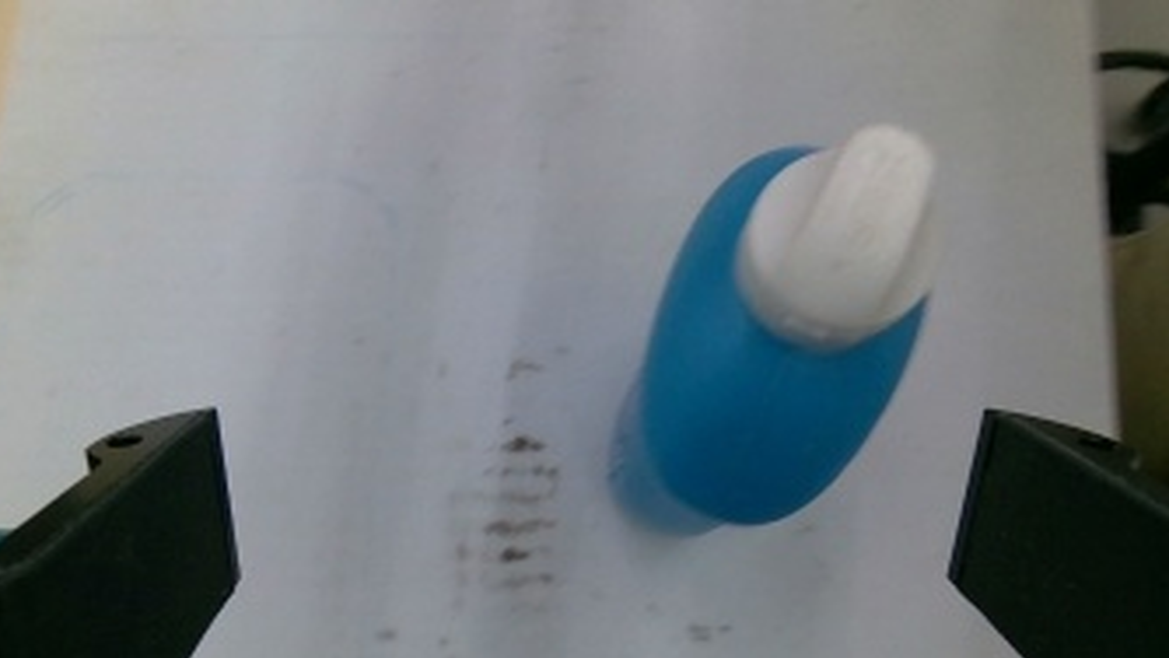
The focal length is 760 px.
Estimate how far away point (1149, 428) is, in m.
0.43
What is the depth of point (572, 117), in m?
0.34
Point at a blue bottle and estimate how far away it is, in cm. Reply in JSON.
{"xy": [796, 288], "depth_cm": 12.9}
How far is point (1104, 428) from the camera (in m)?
0.30
